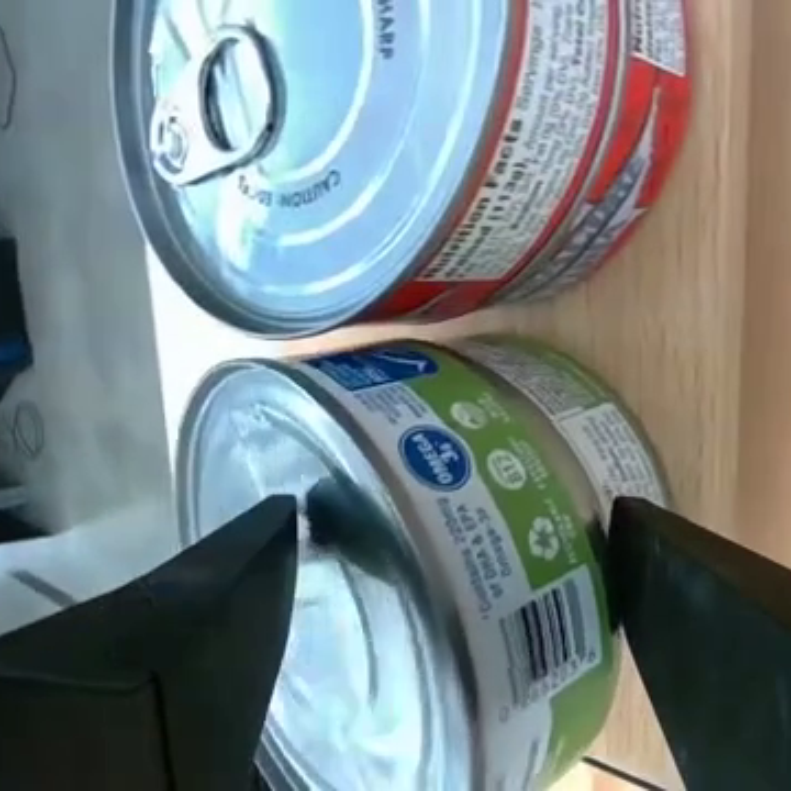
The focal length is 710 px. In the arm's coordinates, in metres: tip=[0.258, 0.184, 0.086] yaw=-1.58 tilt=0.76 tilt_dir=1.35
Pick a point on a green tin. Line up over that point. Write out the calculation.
Green tin: pixel (411, 559)
Going straight down, the gripper lands at: (460, 525)
Offset right in the image ≈ 0.006 m (measured parallel to the ground, though from here the point appears left of the landing spot)
Offset up in the image ≈ 0.002 m
Image right, in the arm's axes = (cos(yaw), sin(yaw)) = (cos(-1.58), sin(-1.58)) = (-0.009, -1.000)
Image up, in the arm's axes = (-sin(yaw), cos(yaw)) = (1.000, -0.009)
Move = offset right × image right + offset up × image up = 0.006 × (-0.009, -1.000) + 0.002 × (1.000, -0.009) = (0.002, -0.006) m
Goal = tip + move = (0.258, 0.184) + (0.002, -0.006) = (0.260, 0.178) m
Distance to move = √(0.002² + (-0.006)²) = 0.006 m
Lined up already (within 0.02 m)? 0.006 < 0.02, so yes
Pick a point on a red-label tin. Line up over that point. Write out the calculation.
Red-label tin: pixel (390, 154)
Going straight down, the gripper lands at: (460, 525)
Offset right in the image ≈ -0.003 m
Offset up in the image ≈ 0.054 m
Image right, in the arm's axes = (cos(yaw), sin(yaw)) = (cos(-1.58), sin(-1.58)) = (-0.009, -1.000)
Image up, in the arm's axes = (-sin(yaw), cos(yaw)) = (1.000, -0.009)
Move = offset right × image right + offset up × image up = -0.003 × (-0.009, -1.000) + 0.054 × (1.000, -0.009) = (0.054, 0.003) m
Goal = tip + move = (0.258, 0.184) + (0.054, 0.003) = (0.312, 0.187) m
Distance to move = √(0.054² + 0.003²) = 0.054 m
Lined up already (within 0.02 m)? 0.054 ≥ 0.02, so no
